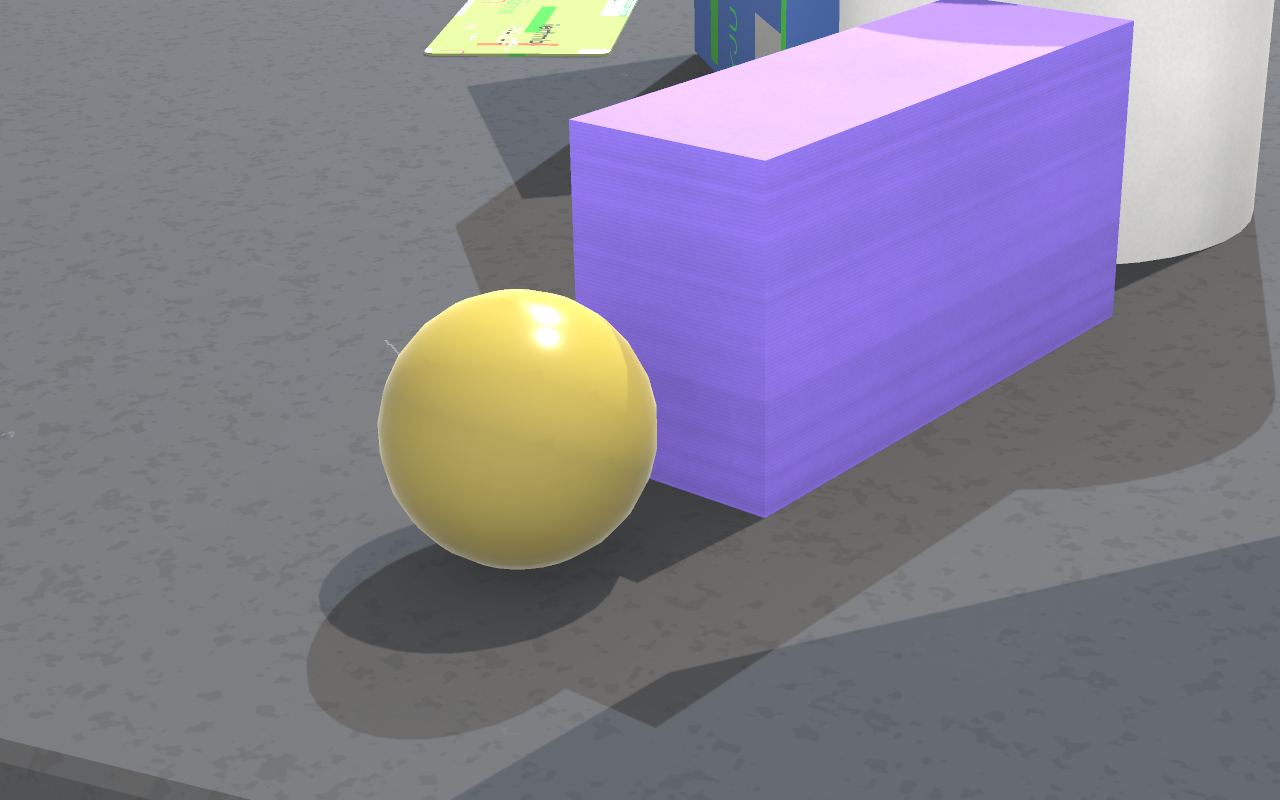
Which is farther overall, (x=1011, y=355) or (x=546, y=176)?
(x=546, y=176)

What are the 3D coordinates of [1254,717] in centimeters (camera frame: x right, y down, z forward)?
(7.6, 4.0, 25.4)

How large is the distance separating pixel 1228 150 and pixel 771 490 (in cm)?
15.8

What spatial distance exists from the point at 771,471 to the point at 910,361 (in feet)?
0.123

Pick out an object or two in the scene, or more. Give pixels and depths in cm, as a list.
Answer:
- block (853, 234): 30.8 cm

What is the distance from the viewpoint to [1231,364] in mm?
359

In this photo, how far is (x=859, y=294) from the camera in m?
0.313

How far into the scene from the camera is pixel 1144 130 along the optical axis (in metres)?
0.399

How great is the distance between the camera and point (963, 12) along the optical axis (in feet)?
1.212

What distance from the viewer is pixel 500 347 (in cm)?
27.5

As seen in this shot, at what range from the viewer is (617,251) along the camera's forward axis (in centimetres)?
31.0

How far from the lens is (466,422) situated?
27.2 cm

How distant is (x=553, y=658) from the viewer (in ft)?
0.889

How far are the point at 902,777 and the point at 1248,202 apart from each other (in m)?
0.225

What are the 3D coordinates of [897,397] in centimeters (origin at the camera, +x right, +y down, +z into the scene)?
(4.2, 0.0, 32.9)

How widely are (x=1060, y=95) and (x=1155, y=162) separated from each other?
64 millimetres

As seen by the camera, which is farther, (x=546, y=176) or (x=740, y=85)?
(x=546, y=176)

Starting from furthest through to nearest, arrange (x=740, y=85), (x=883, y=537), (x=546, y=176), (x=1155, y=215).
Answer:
(x=546, y=176) → (x=1155, y=215) → (x=740, y=85) → (x=883, y=537)
